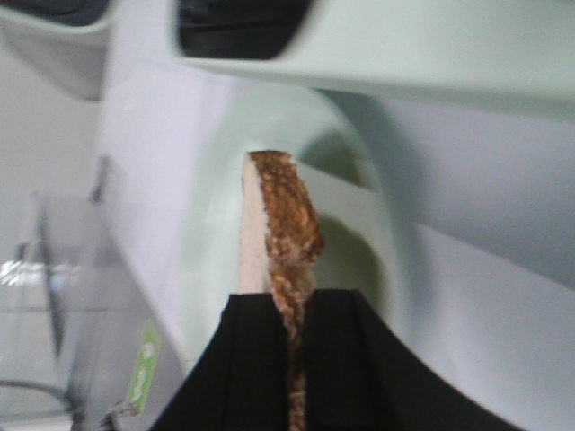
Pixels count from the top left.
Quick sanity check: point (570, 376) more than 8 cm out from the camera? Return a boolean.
True
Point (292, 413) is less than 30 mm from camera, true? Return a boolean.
False
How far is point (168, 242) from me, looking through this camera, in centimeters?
Approx. 40.8 cm
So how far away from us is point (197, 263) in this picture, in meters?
Approx. 0.298 m
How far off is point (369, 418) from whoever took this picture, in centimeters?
Approx. 7.4 cm
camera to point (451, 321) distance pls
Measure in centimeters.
Approx. 15.5 cm
